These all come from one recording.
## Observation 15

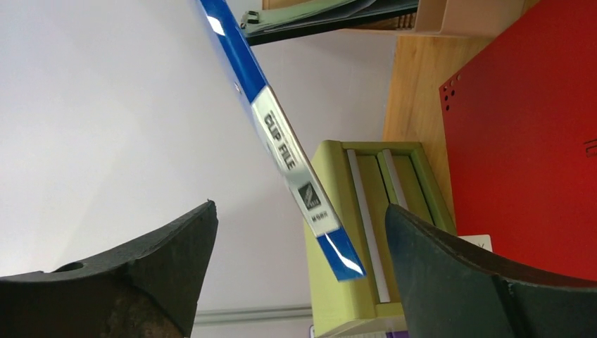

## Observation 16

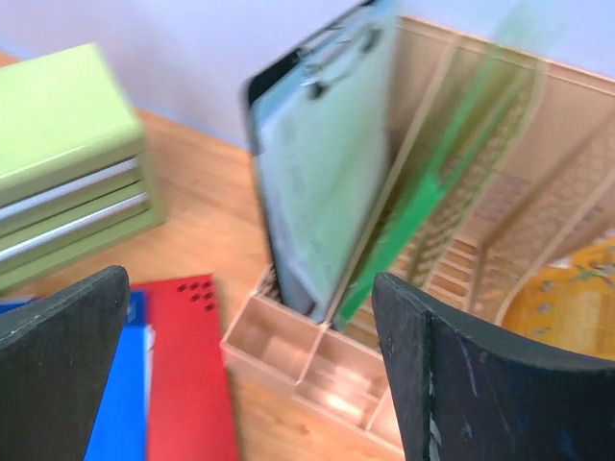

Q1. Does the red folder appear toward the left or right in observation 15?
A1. right

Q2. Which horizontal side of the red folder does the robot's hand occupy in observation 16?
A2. right

